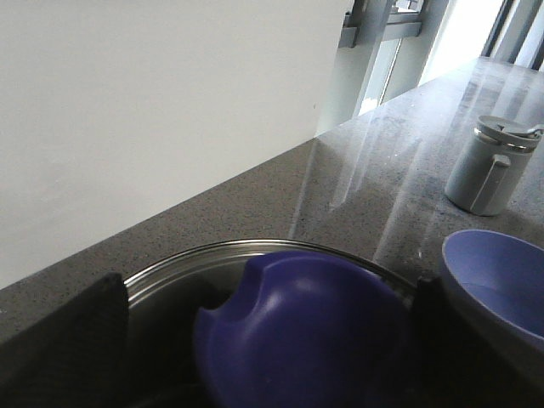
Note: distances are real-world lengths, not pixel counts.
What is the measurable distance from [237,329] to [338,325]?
2.5 centimetres

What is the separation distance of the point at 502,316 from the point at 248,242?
31.7 centimetres

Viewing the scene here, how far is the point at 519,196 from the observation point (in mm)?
677

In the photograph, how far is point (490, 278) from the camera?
0.44 meters

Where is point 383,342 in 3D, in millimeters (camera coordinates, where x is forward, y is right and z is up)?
(101, 27, -37)

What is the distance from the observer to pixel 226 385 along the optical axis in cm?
8.9

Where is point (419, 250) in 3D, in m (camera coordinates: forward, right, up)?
(0.497, 0.173, -0.075)

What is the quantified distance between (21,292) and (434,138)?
29.78 inches

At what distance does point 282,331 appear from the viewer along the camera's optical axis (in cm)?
10.4

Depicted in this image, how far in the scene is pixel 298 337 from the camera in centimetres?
10.3

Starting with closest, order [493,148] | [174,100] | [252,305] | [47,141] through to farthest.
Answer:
[252,305] → [47,141] → [174,100] → [493,148]

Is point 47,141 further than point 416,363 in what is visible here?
Yes

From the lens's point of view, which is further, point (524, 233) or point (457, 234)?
point (524, 233)

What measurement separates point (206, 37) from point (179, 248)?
0.676 feet

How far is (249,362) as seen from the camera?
0.315ft

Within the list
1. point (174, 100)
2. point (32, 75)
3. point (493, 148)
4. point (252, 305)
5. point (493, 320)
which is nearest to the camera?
point (493, 320)

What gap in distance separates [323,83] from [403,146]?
211 mm

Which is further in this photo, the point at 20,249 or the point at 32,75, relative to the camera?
the point at 20,249

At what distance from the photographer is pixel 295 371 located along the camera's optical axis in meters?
0.10

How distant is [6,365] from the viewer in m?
0.07

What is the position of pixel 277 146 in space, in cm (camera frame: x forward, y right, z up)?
(63.5, 0.8, 6.1)

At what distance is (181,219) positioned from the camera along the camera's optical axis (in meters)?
0.46

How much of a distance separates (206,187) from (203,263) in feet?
1.00
